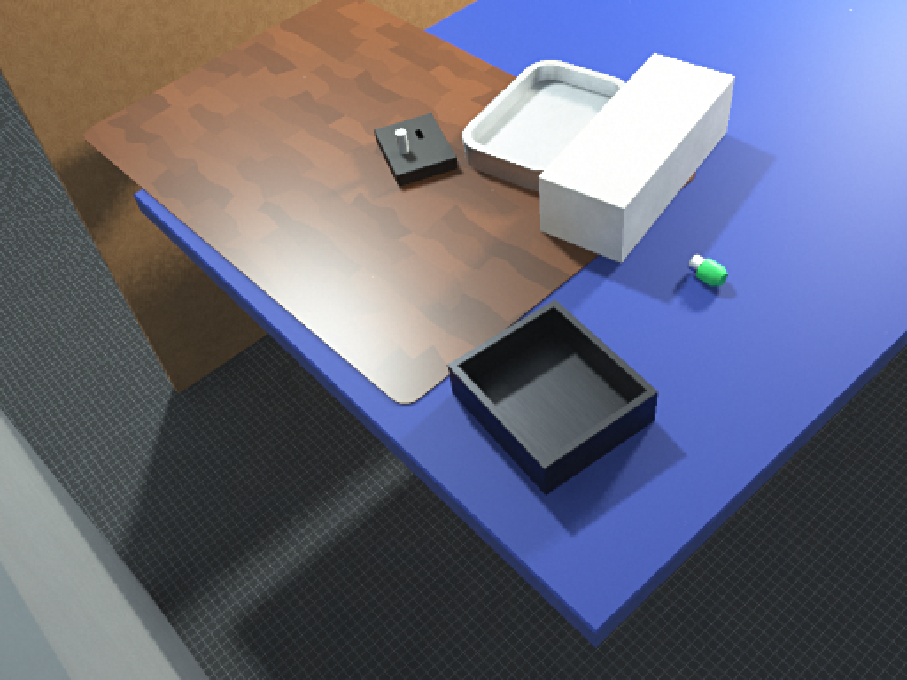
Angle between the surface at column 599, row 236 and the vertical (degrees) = 0
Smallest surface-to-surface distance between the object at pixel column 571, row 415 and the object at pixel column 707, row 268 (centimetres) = 13.8
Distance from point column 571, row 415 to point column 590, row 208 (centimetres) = 20.9
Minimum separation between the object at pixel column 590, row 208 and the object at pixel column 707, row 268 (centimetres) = 5.8
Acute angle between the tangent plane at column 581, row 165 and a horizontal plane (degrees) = 0
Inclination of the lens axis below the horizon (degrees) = 49
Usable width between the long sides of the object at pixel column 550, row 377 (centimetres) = 10.5
